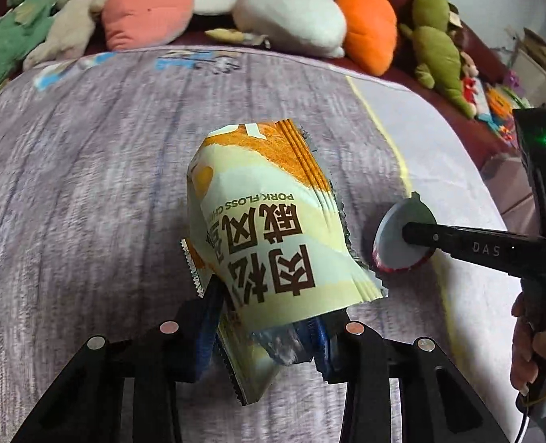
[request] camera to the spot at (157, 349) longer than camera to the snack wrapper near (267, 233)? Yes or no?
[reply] No
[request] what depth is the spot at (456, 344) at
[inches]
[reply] 6.2 in.
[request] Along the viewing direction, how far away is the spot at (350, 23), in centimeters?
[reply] Roughly 55.9 cm.
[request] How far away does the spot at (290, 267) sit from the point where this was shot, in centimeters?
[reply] Maybe 8.3 cm.
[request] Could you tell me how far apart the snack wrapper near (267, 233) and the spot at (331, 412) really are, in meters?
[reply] They're about 0.125 m apart.
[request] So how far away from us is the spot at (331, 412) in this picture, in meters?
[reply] 0.117 m, roughly.
